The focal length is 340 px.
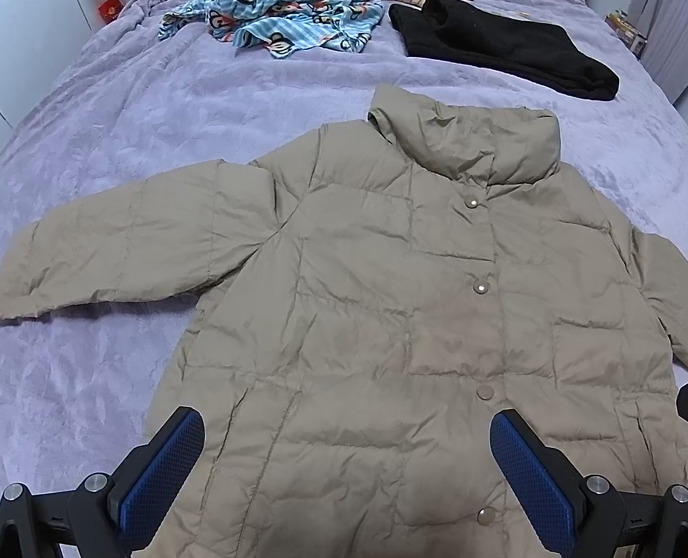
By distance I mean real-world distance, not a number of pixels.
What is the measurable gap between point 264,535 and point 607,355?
342 mm

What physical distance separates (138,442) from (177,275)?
0.157m

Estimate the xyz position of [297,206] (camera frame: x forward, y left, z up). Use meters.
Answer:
(0.327, 0.044, 0.071)

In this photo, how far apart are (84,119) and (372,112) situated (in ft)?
1.608

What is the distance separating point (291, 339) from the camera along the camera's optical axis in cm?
27.1

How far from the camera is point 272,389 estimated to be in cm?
25.0

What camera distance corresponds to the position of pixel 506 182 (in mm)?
350

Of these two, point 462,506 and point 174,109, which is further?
point 174,109

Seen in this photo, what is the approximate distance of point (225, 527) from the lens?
18.9cm

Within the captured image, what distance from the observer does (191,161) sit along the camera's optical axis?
0.388 metres

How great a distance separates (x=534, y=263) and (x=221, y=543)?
15.03 inches

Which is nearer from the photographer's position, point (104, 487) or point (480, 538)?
point (104, 487)

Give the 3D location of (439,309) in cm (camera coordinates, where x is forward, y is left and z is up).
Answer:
(29.2, -8.4, -2.6)

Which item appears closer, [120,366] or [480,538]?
[480,538]

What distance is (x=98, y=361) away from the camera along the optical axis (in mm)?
273

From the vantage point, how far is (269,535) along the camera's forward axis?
18.7 cm

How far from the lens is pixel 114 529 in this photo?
4.7 cm
